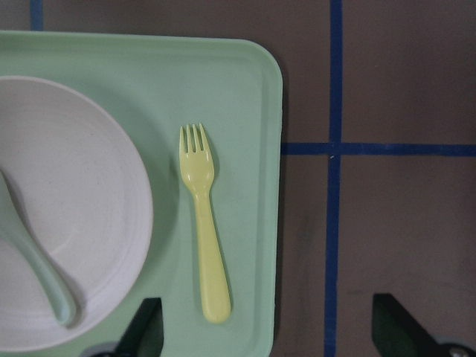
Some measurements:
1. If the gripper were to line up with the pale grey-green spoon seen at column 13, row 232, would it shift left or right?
Should be left.
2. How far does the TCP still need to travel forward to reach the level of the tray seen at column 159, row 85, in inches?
Roughly 5.0 in.
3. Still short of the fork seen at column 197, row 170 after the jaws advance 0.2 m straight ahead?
No.
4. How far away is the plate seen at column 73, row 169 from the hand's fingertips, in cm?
About 19.4 cm from the plate seen at column 73, row 169.
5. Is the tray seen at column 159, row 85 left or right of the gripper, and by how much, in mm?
Should be 77 mm left.
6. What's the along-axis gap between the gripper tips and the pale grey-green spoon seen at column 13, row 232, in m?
The pale grey-green spoon seen at column 13, row 232: 0.110 m.
